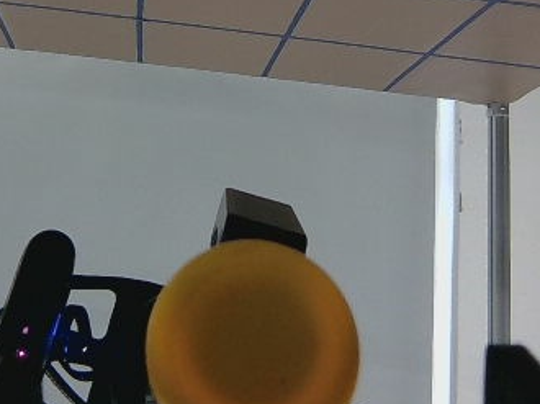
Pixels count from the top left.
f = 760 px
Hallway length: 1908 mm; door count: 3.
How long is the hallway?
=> 1908 mm
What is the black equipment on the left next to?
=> It is next to the round orange object.
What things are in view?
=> A round orange object, a dark block-like object, black equipment with small lights, a pale wall, a metal pole and a tiled ceiling.
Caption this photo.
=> An upward view of a round orange object and black equipment against a pale wall and tiled ceiling.
